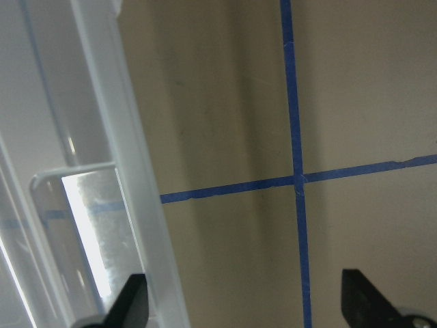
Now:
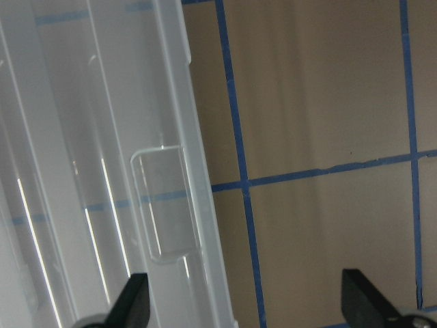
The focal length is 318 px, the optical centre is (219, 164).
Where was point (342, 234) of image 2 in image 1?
[412, 240]
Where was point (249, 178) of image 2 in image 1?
[305, 173]
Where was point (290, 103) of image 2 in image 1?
[365, 75]
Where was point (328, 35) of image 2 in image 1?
out of view
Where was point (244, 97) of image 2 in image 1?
[305, 66]
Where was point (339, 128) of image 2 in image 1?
[425, 110]
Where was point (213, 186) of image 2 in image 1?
[258, 181]
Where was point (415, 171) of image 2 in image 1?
out of view
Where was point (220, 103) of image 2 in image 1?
[273, 74]
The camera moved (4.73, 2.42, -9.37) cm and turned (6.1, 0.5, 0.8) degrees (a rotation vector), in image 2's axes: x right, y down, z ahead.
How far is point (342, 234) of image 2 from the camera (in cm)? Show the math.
Match in image 1: (412, 240)
Lens distortion: small
Corrected for the turn = (412, 240) rotated by (-6.1, -0.5, -0.8) degrees = (416, 274)
Parallax in x = 416 - 342 = 74 px
Pixels from centre = 416 - 219 = 197 px
Depth = (focal length * move right - pixels from centre * move ahead) / parallax = (318 * 4.73 - 197 * (-9.37)) / 74 = (1504.14 - (-1845.89)) / 74 = 3350.03 / 74 = 45.3 cm
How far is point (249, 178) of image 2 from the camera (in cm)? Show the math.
Match in image 1: (305, 173)
Lens distortion: small
Corrected for the turn = (305, 173) rotated by (-6.1, -0.5, -0.8) degrees = (303, 206)
Parallax in x = 303 - 249 = 54 px
Pixels from centre = 303 - 219 = 84 px
Depth = (focal length * move right - pixels from centre * move ahead) / parallax = (318 * 4.73 - 84 * (-9.37)) / 54 = (1504.14 - (-787.08)) / 54 = 2291.22 / 54 = 42.4 cm
